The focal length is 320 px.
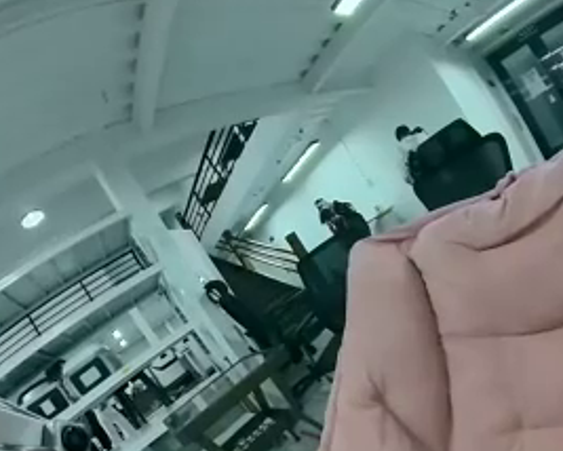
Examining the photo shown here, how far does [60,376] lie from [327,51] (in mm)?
4070

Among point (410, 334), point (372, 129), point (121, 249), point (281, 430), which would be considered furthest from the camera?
point (372, 129)

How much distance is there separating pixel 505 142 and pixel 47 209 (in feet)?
12.962

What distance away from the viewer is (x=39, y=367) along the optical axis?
1806 mm

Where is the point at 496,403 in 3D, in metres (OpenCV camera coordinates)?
(0.320, 0.241, 0.351)

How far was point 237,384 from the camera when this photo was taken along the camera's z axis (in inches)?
48.65

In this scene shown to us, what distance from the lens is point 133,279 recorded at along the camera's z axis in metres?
2.086

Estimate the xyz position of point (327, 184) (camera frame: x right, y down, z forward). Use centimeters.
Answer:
(76.3, -70.4, 554.8)

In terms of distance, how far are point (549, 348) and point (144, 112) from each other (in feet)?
10.665

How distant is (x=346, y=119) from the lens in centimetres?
498.5

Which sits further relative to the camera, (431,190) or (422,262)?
(431,190)

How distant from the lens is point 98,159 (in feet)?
9.313

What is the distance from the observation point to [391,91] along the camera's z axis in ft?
14.451

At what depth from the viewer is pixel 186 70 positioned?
3.021 meters

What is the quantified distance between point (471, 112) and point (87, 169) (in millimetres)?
4371

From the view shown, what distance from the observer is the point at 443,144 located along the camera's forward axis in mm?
1641

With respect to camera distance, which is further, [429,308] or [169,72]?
[169,72]

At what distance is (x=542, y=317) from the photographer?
1.138ft

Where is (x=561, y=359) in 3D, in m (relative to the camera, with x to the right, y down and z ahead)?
(0.382, 0.151, 0.308)

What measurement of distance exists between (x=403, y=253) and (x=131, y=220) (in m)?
2.232

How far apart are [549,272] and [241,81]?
12.355ft

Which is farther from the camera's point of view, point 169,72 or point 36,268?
point 169,72

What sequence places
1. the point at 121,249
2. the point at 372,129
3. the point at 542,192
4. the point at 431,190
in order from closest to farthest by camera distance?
the point at 542,192
the point at 431,190
the point at 121,249
the point at 372,129
